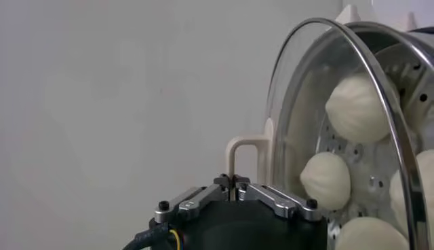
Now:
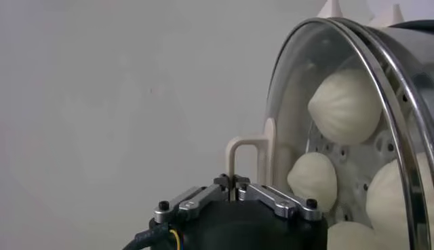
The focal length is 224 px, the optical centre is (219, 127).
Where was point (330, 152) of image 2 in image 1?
[343, 152]
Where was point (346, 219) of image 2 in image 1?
[360, 215]
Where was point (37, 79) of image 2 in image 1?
[47, 77]
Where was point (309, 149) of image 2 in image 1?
[319, 150]
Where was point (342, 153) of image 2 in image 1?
[355, 153]
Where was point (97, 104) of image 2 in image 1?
[106, 104]
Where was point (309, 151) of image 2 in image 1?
[320, 151]
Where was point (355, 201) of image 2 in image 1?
[370, 198]
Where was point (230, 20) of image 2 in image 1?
[239, 24]
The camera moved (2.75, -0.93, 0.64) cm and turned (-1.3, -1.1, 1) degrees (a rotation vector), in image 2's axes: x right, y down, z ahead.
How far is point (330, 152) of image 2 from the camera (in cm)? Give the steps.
Same point in image 1: (343, 152)
Lens distortion: small
With the camera's turn undone = (343, 152) rotated by (1.3, 1.1, -1) degrees = (349, 145)
Disparity in x = 349 - 330 = 19 px
Pixels from centre = 349 - 219 = 130 px
Depth = (focal length × move right - pixels from centre × move ahead) / disparity = (224 × 2.75 - 130 × 0.64) / 19 = (616 - 83.2) / 19 = 532.8 / 19 = 28.0 cm
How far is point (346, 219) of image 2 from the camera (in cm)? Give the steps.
Same point in image 1: (360, 215)
Lens distortion: small
With the camera's turn undone = (360, 215) rotated by (1.3, 1.1, -1) degrees = (366, 208)
Disparity in x = 366 - 346 = 20 px
Pixels from centre = 366 - 219 = 147 px
Depth = (focal length × move right - pixels from centre × move ahead) / disparity = (224 × 2.75 - 147 × 0.64) / 20 = (616 - 94.08) / 20 = 521.92 / 20 = 26.1 cm
